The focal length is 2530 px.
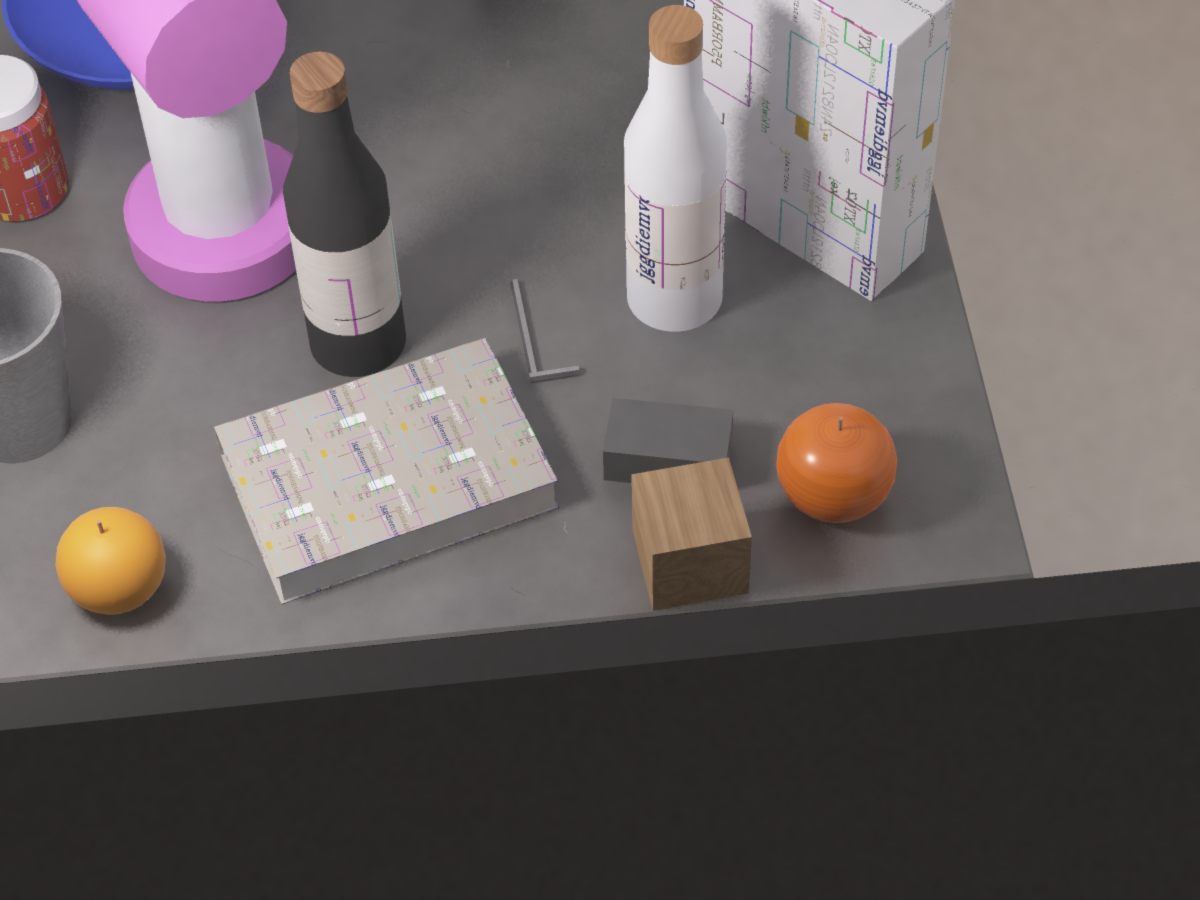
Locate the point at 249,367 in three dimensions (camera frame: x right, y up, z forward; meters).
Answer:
(-0.216, 0.051, 1.557)

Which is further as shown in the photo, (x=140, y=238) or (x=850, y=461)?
(x=140, y=238)

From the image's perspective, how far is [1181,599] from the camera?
3.106 feet

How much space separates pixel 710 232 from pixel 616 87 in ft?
0.748

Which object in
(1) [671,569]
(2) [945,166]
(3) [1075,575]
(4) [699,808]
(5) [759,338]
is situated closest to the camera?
(3) [1075,575]

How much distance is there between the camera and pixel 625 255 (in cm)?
160.6

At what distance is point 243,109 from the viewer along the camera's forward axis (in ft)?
4.957

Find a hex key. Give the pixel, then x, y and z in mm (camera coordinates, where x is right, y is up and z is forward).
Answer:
(529,342), at (-43, 66, 1558)

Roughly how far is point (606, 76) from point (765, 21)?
0.817 feet

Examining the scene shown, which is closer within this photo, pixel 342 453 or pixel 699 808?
pixel 699 808

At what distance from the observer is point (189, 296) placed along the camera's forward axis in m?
1.584

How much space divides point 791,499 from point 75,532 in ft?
1.336

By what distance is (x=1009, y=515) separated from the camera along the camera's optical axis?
147.9 centimetres

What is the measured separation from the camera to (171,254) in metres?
1.568

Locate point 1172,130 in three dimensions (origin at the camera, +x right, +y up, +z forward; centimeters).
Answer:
(62.5, 34.9, 275.9)

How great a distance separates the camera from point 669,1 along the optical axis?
1.745 metres

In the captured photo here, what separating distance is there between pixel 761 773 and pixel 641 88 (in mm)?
781

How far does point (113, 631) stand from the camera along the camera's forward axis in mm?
1443
